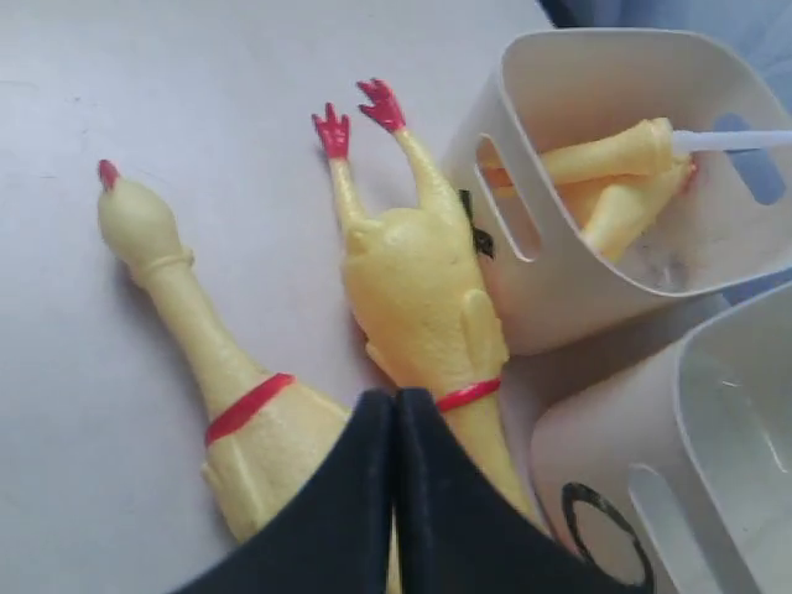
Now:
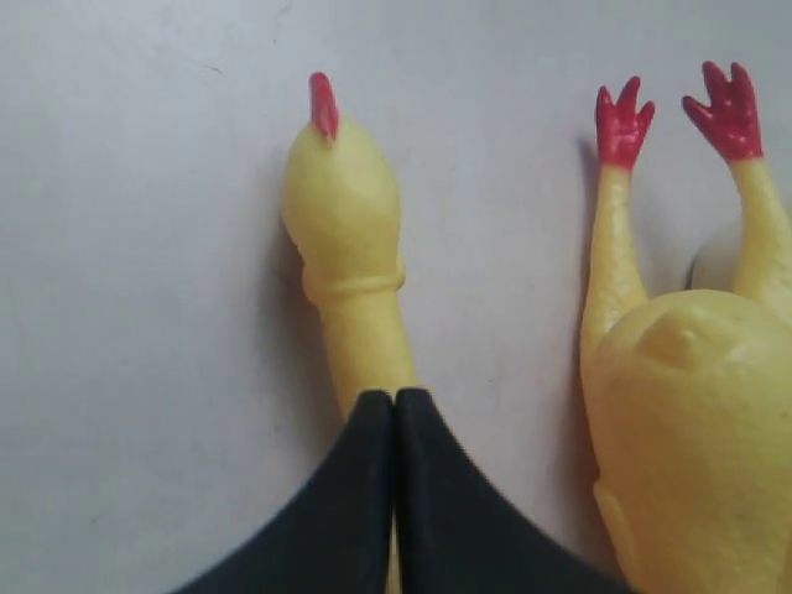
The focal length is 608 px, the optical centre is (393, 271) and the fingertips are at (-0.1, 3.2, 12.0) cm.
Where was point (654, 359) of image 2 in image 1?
[351, 255]
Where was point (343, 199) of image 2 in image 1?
[128, 220]
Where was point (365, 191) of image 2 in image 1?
[140, 211]
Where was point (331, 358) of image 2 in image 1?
[157, 310]
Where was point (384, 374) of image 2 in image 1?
[186, 307]
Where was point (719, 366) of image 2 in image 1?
[379, 245]
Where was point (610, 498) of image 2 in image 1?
[372, 347]
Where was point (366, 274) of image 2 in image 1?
[159, 256]
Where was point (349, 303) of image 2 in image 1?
[155, 275]
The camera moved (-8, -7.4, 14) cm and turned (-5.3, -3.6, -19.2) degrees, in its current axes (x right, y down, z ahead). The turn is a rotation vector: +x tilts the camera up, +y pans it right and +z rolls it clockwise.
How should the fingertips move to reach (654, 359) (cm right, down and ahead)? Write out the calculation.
Same point in image 1: (351, 255)
Lens distortion: small
Without the rotation = (351, 255) rotated by (5.3, 3.6, 19.2) degrees = (405, 193)
Shift in x = 405 - 654 = -249 px
Pixels from centre = 405 - 393 = 12 px
Depth = (focal length * move right - pixels from centre * move ahead) / shift = (608 * (-8) - 12 * 14) / (-249) = (-4864 - 168) / (-249) = -5032 / (-249) = 20.2 cm
Right of the camera = (x - centre x) * depth / focal length = (654 - 393) * 20.2 / 608 = 8.7 cm
Down from the camera = (y - centre y) * depth / focal length = (359 - 271) * 20.2 / 608 = 2.9 cm
Offset = (right, down, depth) - fingertips = (8.7, 2.9, 20.2) - (-0.1, 3.2, 12.0) = (8.8, -0.3, 8.2) cm
Would closing now pinch that exact spot? no
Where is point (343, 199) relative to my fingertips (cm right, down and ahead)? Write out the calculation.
Same point in image 1: (128, 220)
Lens distortion: small
Without the rotation = (128, 220) rotated by (5.3, 3.6, 19.2) degrees = (208, 88)
Shift in x = 208 - 343 = -135 px
Pixels from centre = 208 - 393 = -185 px
Depth = (focal length * move right - pixels from centre * move ahead) / shift = (608 * (-8) - (-185) * 14) / (-135) = (-4864 - (-2590)) / (-135) = -2274 / (-135) = 16.8 cm
Right of the camera = (x - centre x) * depth / focal length = (343 - 393) * 16.8 / 608 = -1.4 cm
Down from the camera = (y - centre y) * depth / focal length = (199 - 271) * 16.8 / 608 = -2.0 cm
Offset = (right, down, depth) - fingertips = (-1.4, -2.0, 16.8) - (-0.1, 3.2, 12.0) = (-1.3, -5.2, 4.8) cm
Would closing now pinch that exact spot? no
